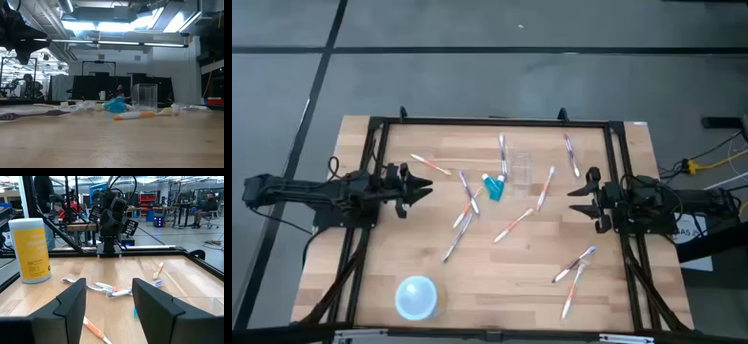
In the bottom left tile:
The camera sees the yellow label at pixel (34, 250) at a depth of 48.8 centimetres.
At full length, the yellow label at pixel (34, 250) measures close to 16.3 centimetres.
